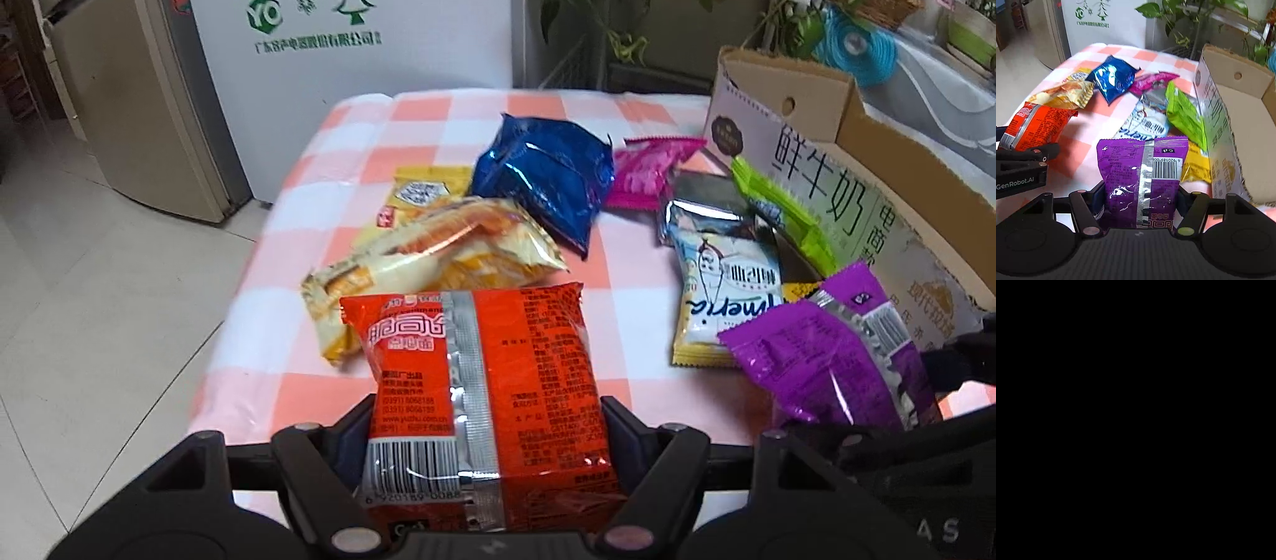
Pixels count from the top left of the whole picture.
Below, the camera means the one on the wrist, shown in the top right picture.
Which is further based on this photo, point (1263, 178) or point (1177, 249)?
point (1263, 178)

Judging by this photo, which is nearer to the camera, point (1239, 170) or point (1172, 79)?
point (1239, 170)

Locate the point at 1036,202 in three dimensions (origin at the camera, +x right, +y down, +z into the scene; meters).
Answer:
(-0.055, 0.034, 0.071)

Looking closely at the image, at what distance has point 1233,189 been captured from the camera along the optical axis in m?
0.120

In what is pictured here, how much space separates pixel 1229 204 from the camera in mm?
70

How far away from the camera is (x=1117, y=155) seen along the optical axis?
13.2 centimetres

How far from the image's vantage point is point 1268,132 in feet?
0.757

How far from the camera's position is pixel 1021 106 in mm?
272

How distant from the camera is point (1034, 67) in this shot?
0.952 meters

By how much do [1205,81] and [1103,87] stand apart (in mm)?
165

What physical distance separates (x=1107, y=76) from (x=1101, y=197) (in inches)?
7.90

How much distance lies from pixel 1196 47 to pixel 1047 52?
0.826m

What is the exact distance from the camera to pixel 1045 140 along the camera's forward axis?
158mm

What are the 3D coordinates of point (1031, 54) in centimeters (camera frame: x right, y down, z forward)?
(-100.2, -83.5, 113.7)

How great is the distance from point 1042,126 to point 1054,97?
0.074m

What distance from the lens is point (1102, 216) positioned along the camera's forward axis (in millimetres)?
112

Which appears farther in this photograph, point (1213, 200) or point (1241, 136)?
point (1241, 136)
